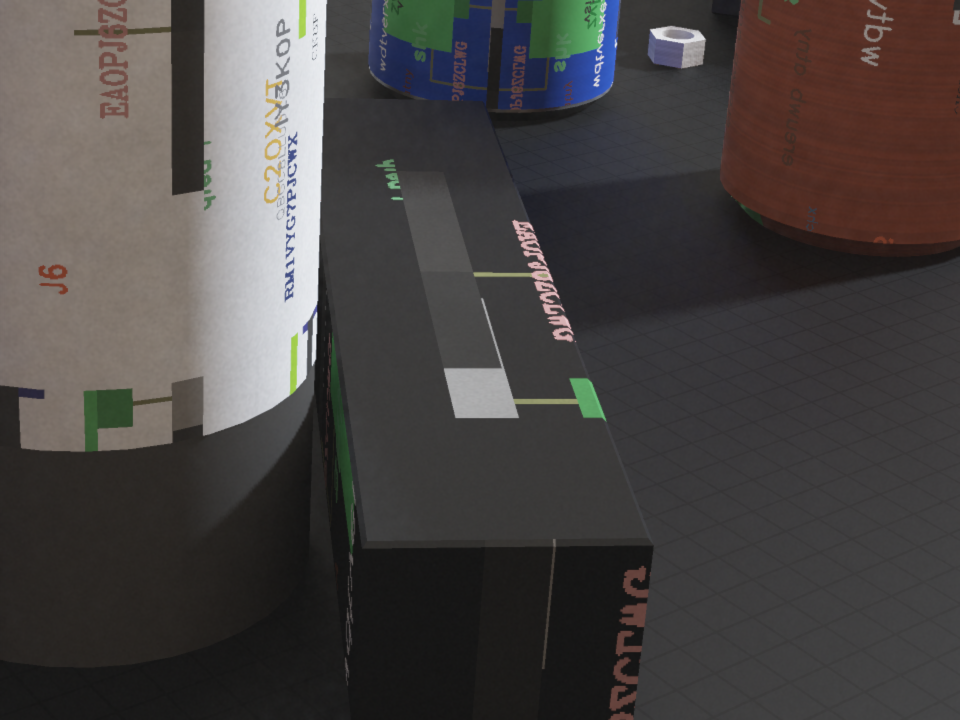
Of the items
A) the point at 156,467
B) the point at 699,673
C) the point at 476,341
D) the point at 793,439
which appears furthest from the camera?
the point at 793,439

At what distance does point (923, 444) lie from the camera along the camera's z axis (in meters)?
0.412

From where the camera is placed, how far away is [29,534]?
1.024 ft

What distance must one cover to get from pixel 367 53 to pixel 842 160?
19.2 centimetres

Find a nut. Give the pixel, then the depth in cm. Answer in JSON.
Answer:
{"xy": [676, 47], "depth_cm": 62.9}

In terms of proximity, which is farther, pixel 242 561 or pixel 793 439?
pixel 793 439

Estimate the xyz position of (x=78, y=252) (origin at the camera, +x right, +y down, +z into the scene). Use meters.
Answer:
(-0.059, -0.016, 0.291)

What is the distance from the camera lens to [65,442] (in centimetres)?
30.5

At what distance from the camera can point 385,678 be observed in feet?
0.998

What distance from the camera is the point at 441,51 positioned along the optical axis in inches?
22.29

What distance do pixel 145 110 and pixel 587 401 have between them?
96mm

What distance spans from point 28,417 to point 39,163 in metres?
0.041

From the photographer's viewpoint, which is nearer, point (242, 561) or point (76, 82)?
point (76, 82)

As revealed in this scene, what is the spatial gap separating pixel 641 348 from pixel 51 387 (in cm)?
17.6

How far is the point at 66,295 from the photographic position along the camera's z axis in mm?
294

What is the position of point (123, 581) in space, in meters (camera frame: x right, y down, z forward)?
(-0.057, 0.035, 0.318)

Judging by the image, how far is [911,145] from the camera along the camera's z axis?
0.483 m

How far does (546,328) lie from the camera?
36.4cm
